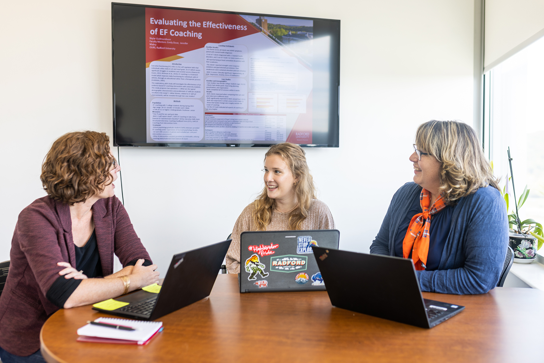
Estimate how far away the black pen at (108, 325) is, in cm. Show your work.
Edge pixels: (87, 321), (135, 329)
Physical size across the line of sight ≈ 13.7 cm
Size in pixels = sqrt((135 - 87)^2 + (329 - 321)^2) = 49 px
Focal length ≈ 370 px
Distance = focal length * physical size / size in pixels = 370 * 13.7 / 49 = 103.4 cm
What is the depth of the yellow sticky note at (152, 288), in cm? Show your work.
Edge pixels: (141, 288), (160, 290)
Physical size across the line of sight ≈ 7.1 cm
Size in pixels = sqrt((160 - 141)^2 + (290 - 288)^2) = 19 px
Distance = focal length * physical size / size in pixels = 370 * 7.1 / 19 = 138.3 cm
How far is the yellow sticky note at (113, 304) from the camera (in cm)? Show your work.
Edge pixels: (92, 305), (128, 302)
Physical size across the line of sight ≈ 12.1 cm
Size in pixels = sqrt((128 - 92)^2 + (305 - 302)^2) = 36 px
Distance = focal length * physical size / size in pixels = 370 * 12.1 / 36 = 124.4 cm
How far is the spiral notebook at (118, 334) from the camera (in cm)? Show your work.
Edge pixels: (78, 328), (156, 332)
Physical size across the line of sight ≈ 21.3 cm
Size in pixels = sqrt((156 - 78)^2 + (332 - 328)^2) = 78 px
Distance = focal length * physical size / size in pixels = 370 * 21.3 / 78 = 101.0 cm
